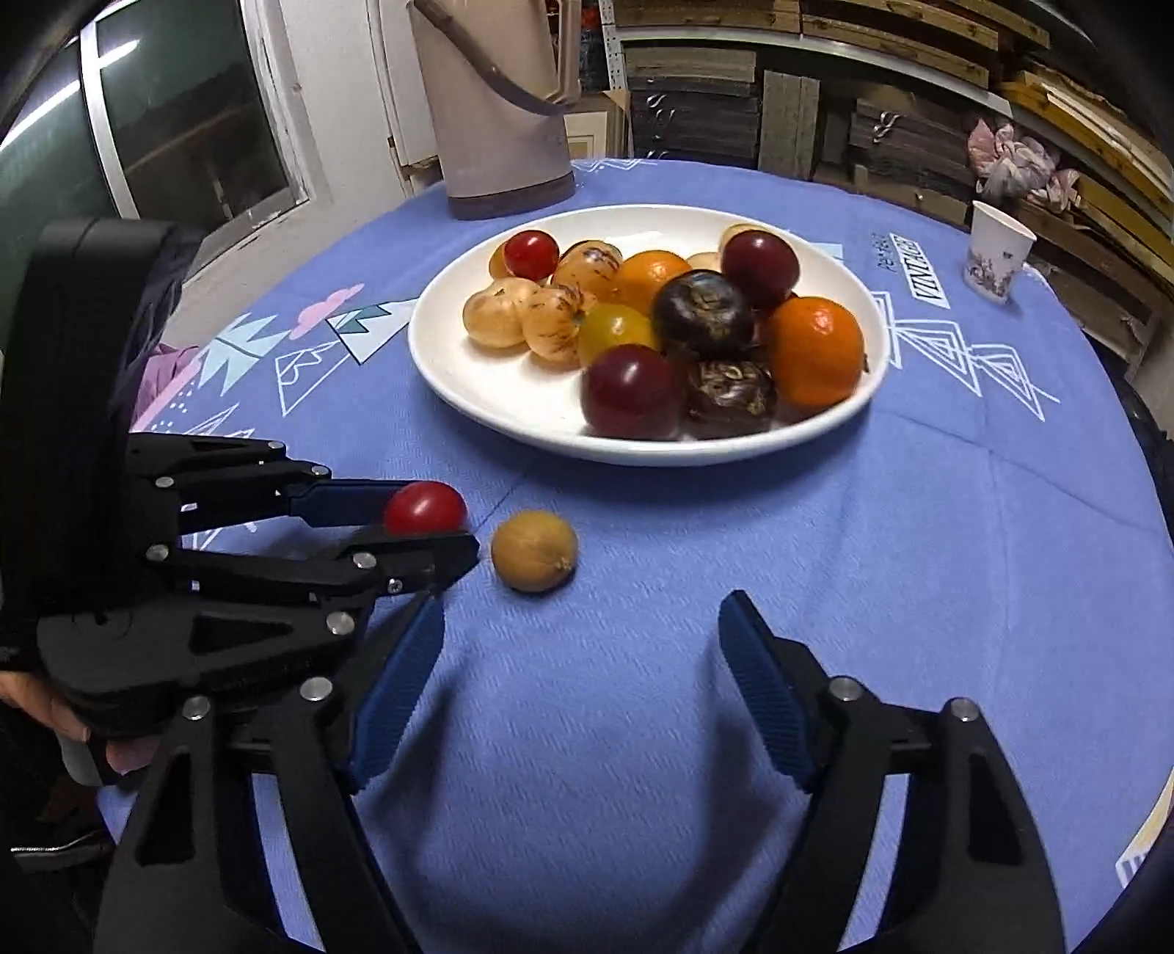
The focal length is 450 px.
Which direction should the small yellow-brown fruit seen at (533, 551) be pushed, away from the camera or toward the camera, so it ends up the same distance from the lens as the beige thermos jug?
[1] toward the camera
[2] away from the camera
2
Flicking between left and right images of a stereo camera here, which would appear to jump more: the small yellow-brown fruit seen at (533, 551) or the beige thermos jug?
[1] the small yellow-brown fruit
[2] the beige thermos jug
1
